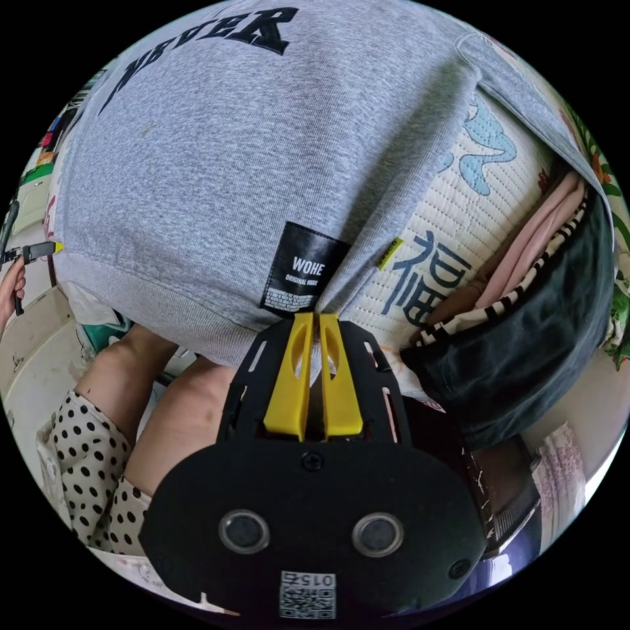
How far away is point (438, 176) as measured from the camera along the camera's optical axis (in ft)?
0.355

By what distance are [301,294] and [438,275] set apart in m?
0.135

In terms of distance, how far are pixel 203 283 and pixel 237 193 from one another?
8.6cm

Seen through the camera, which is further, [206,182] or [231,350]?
[231,350]

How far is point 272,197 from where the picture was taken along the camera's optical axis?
0.379 ft

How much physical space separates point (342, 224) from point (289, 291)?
68 mm

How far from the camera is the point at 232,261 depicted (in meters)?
0.140

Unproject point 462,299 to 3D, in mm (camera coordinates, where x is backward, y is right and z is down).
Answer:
(-151, 146, -21)

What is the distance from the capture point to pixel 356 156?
9.9 centimetres

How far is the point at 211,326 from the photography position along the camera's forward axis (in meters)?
0.171

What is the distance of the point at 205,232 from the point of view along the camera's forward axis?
0.126m

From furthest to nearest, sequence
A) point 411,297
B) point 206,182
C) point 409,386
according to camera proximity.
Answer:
point 409,386
point 411,297
point 206,182

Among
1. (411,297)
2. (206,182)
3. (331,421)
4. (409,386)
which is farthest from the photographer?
(409,386)

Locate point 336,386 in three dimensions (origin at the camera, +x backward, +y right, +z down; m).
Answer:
(-0.075, 0.008, 0.027)

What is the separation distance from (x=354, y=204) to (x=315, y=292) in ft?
0.254

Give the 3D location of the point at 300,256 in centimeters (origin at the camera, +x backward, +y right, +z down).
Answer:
(-13.8, -1.2, -4.9)

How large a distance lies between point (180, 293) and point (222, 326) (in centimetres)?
5.6

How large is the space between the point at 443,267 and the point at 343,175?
125 mm

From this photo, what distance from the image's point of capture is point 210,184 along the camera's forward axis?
0.106 m

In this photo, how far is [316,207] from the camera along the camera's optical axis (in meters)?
0.118

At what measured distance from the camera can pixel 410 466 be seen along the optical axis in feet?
0.135

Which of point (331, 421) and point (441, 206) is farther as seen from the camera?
point (441, 206)

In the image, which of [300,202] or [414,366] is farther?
[414,366]
